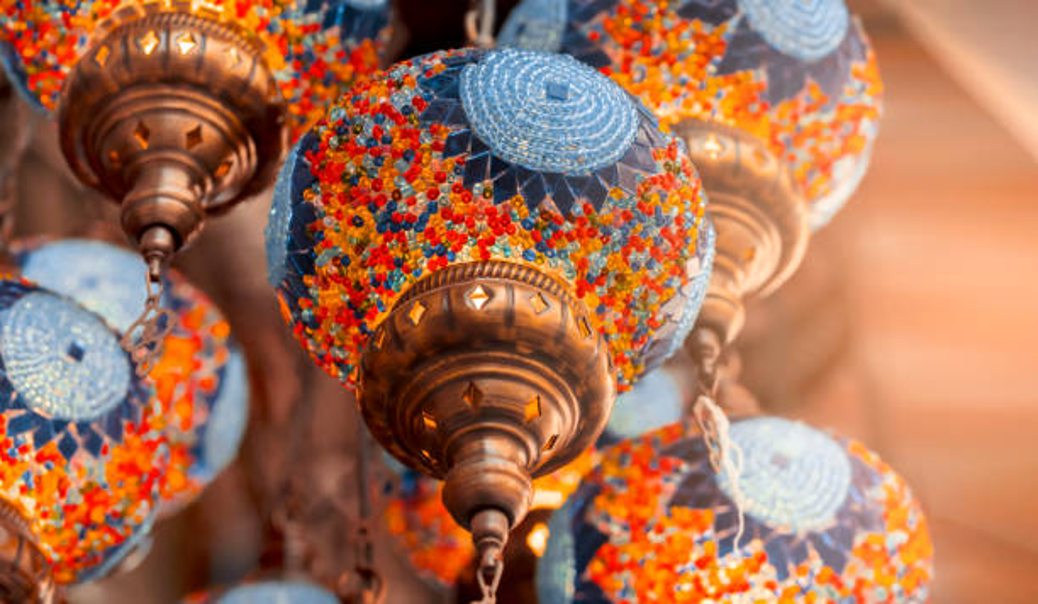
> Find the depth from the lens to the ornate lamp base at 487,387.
approx. 71.6 cm
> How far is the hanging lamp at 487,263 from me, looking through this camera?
approx. 72.9 cm
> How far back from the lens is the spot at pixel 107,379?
approx. 85.3 cm
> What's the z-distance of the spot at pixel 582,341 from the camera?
approx. 73.0 cm
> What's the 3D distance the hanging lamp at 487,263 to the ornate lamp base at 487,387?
approx. 4.6 cm
